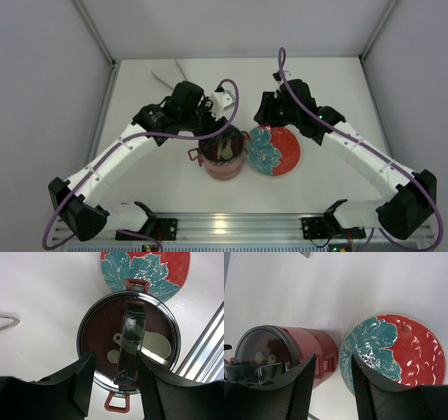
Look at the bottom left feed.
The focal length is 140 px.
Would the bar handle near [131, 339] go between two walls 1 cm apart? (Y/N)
N
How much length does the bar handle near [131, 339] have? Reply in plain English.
From one end to the other, the bar handle near [131, 339] is roughly 10.5 cm.
